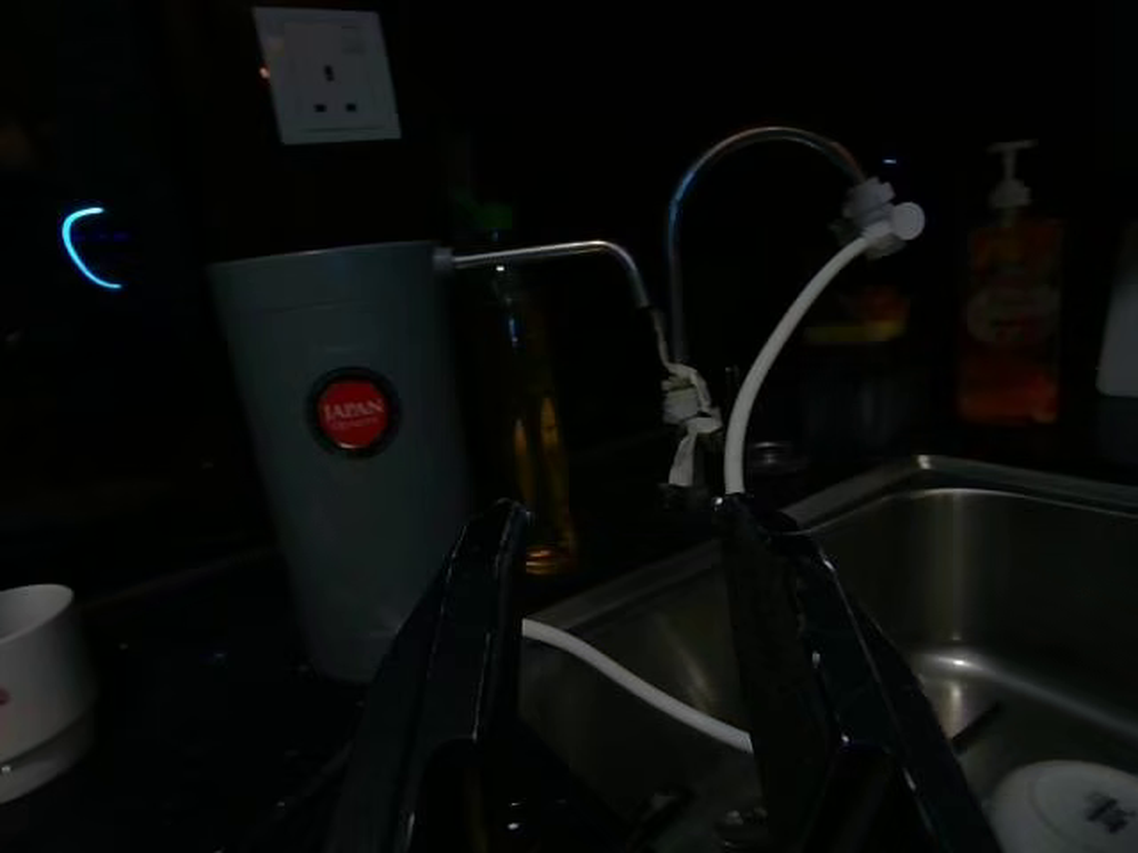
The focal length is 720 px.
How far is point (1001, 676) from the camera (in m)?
0.642
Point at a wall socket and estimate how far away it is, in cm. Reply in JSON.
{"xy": [326, 70], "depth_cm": 52.2}
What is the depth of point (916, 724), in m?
0.067
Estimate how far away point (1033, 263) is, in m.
0.687
